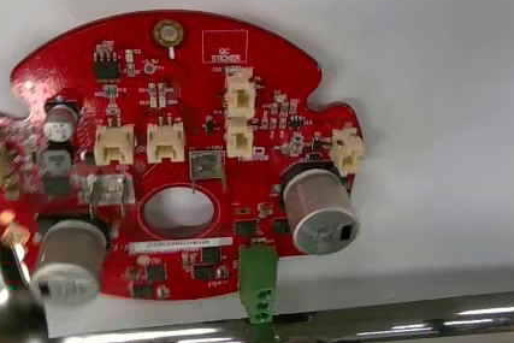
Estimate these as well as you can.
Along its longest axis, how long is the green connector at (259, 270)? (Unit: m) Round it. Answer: 0.02
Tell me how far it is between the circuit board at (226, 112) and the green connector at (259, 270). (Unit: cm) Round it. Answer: 5
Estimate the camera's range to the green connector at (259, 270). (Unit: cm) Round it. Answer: 13
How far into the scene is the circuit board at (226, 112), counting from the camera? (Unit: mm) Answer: 105
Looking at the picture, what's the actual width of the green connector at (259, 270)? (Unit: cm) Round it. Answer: 1
